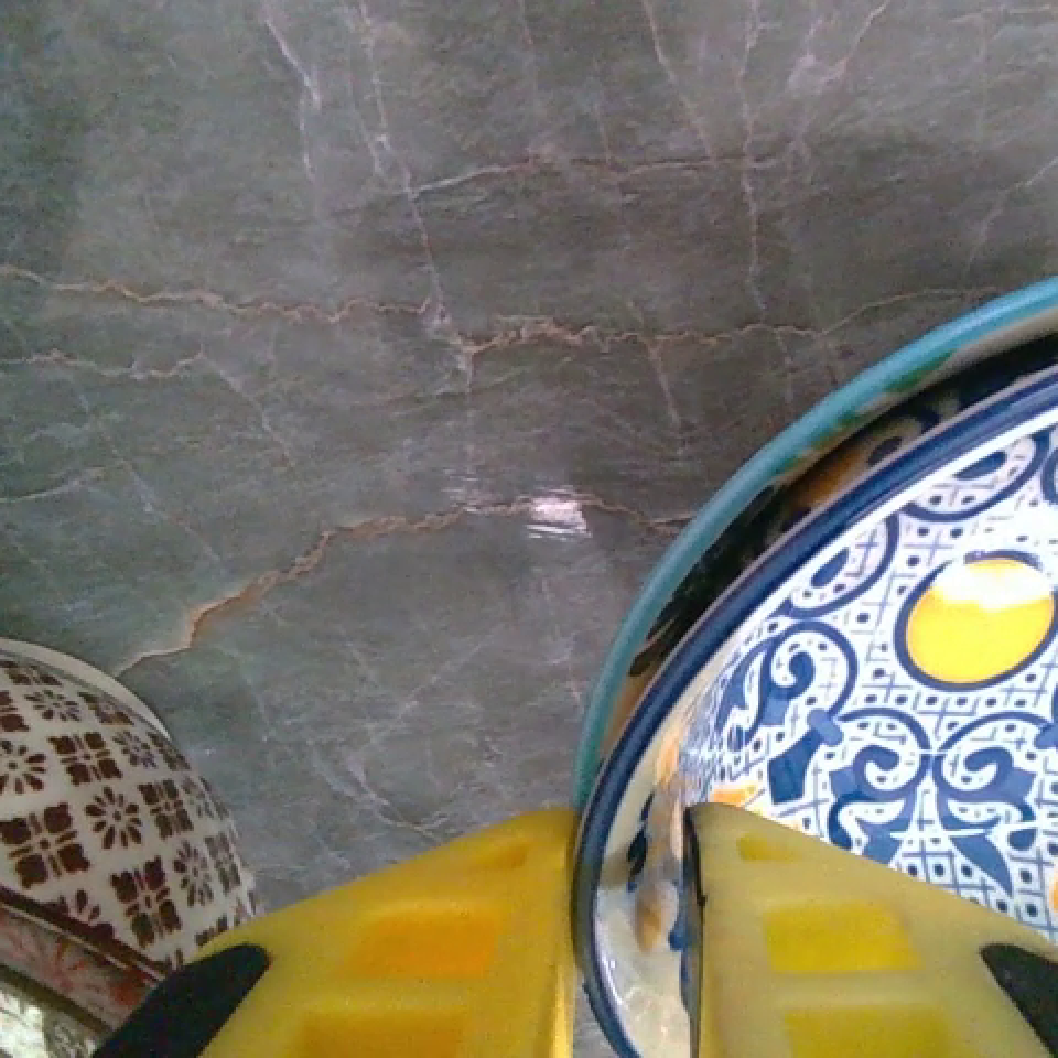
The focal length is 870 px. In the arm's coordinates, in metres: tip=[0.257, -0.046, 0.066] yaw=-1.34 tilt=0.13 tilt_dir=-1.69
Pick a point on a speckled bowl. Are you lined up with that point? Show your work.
Speckled bowl: at (78, 814)
Going straight down, the gripper lands at: (644, 852)
Gap right in the picture ≈ -0.062 m
Gap up in the picture ≈ 0.002 m
Picture right, in the arm's axes = (cos(yaw), sin(yaw)) = (cos(-1.34), sin(-1.34)) = (0.229, -0.973)
Picture up, in the arm's axes = (-sin(yaw), cos(yaw)) = (0.973, 0.229)
Move = gap right × picture right + gap up × picture up = -0.062 × (0.229, -0.973) + 0.002 × (0.973, 0.229) = (-0.012, 0.061) m
Goal = tip + move = (0.257, -0.046) + (-0.012, 0.061) = (0.245, 0.015) m
Distance to move = √((-0.012)² + 0.061²) = 0.062 m
Lined up (within 0.02 m)? 0.062 ≥ 0.02, so no
